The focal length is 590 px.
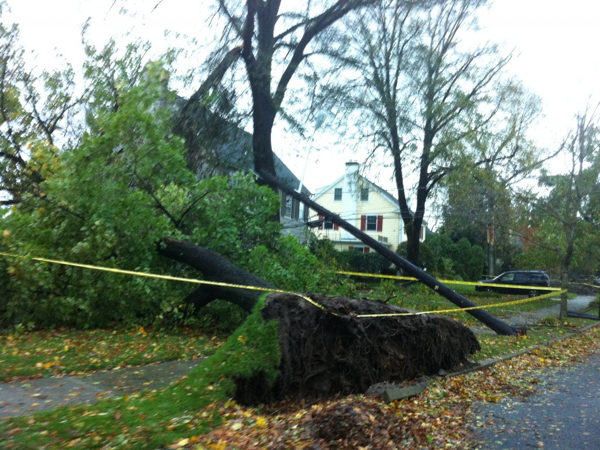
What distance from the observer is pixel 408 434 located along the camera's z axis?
17.8ft

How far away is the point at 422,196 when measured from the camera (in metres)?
25.7

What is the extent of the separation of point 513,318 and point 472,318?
2276 millimetres

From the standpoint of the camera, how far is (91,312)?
32.4ft

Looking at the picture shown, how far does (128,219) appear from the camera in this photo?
10306 millimetres

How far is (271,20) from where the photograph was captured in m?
16.8

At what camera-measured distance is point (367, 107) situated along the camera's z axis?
19593mm

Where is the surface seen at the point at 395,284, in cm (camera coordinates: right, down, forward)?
(346, 213, 2112)

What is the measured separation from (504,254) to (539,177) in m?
26.0

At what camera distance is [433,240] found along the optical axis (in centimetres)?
3953

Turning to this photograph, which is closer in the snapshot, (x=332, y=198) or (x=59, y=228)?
(x=59, y=228)

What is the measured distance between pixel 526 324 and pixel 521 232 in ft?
23.8

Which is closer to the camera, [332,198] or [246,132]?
[246,132]

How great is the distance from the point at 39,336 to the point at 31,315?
33.1 inches

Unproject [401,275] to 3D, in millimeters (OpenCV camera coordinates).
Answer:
(5415, 2677, 31185)

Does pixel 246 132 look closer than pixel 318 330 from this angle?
No

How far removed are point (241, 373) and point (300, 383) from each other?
2.73 ft

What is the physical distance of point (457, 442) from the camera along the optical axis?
5530 millimetres

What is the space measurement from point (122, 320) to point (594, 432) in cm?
769

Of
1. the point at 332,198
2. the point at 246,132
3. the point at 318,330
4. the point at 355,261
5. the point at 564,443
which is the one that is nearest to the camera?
the point at 564,443

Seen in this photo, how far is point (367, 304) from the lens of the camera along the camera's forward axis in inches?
305

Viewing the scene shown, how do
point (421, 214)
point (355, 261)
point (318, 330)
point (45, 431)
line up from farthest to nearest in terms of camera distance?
point (355, 261)
point (421, 214)
point (318, 330)
point (45, 431)

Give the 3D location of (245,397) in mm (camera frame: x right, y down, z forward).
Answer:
(-556, 1749, 5957)
